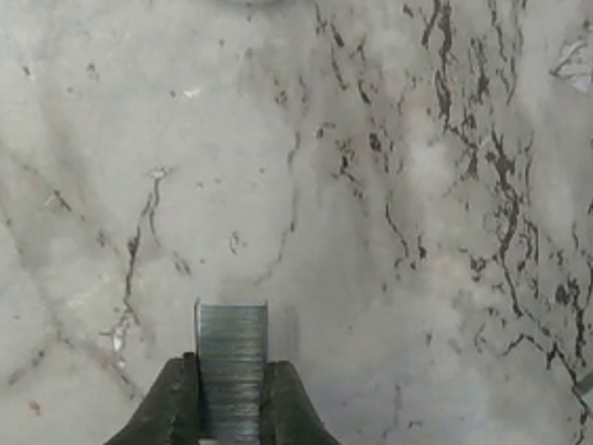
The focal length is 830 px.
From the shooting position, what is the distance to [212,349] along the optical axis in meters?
0.147

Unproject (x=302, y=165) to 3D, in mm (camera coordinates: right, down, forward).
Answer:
(1, -10, 155)

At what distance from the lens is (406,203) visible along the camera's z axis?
15.5 cm

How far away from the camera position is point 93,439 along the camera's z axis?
0.162 m

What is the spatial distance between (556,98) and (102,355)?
0.322 ft

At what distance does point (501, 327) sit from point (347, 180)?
0.040m

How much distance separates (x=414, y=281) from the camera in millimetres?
156

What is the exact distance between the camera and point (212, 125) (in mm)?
155

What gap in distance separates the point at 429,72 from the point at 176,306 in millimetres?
64

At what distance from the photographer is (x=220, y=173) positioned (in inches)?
6.14

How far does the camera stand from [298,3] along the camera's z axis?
153 mm

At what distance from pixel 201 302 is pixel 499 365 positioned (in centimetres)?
5.8

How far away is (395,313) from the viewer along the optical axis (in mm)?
157

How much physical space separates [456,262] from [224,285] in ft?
0.144

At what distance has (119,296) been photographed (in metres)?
0.159

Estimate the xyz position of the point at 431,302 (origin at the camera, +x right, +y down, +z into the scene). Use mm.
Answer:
(25, 15, 156)

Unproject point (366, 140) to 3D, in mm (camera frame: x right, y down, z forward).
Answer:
(13, -15, 154)
